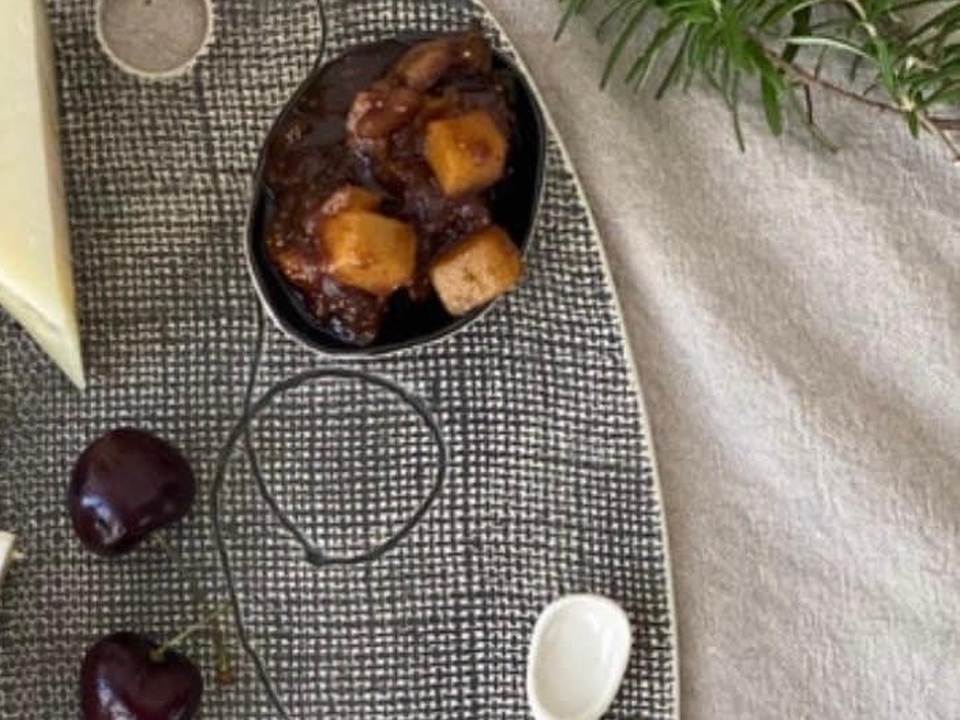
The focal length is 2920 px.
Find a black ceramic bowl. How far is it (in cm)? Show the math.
Location: (405, 311)
Edge pixels: (277, 323), (542, 132)
Span in the image = √((542 − 277)² + (323 − 132)²) = 327 px
Physical span ≈ 7.0 cm
Depth = focal length × physical span ÷ span in the image = 2920 × 7.0 ÷ 327 = 62.5 cm
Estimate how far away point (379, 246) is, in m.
0.60
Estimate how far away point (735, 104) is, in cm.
61.6
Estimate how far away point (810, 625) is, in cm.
63.4
